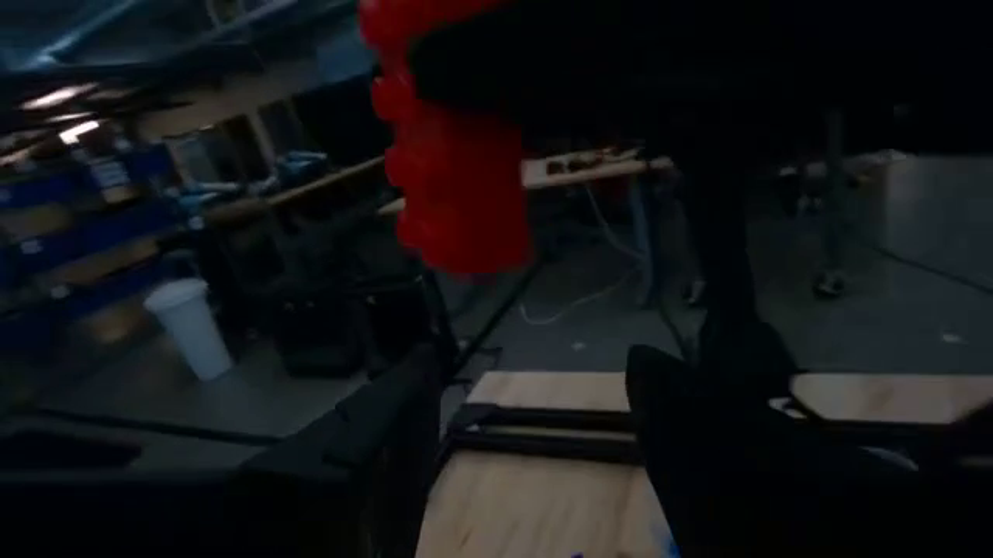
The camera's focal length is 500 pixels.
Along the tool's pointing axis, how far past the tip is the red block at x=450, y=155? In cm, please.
It's 1.9 centimeters.
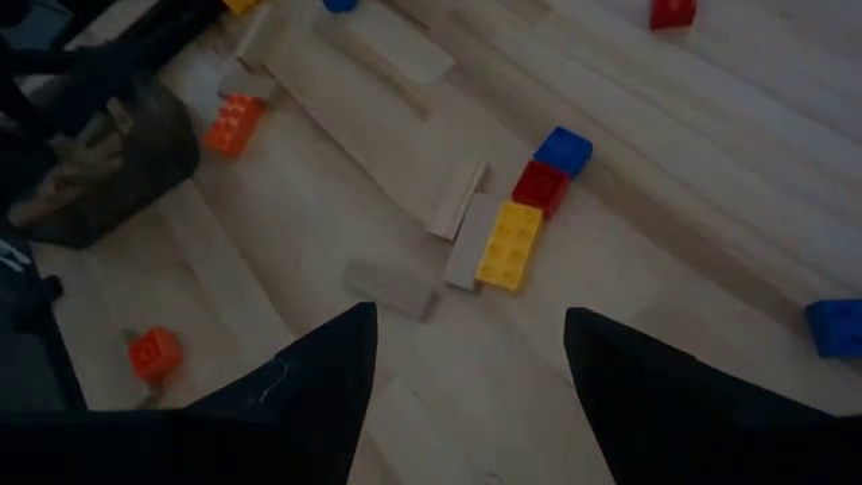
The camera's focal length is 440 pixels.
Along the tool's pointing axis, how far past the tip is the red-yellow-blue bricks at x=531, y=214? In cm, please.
It's 21.5 centimeters.
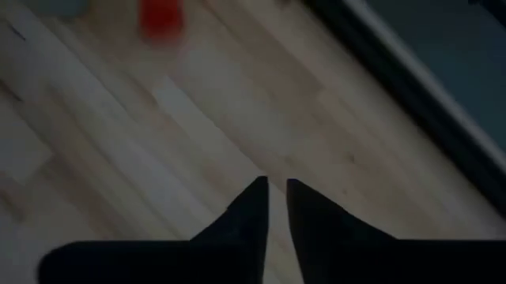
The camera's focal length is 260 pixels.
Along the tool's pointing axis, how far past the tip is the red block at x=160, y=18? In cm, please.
It's 15.2 centimeters.
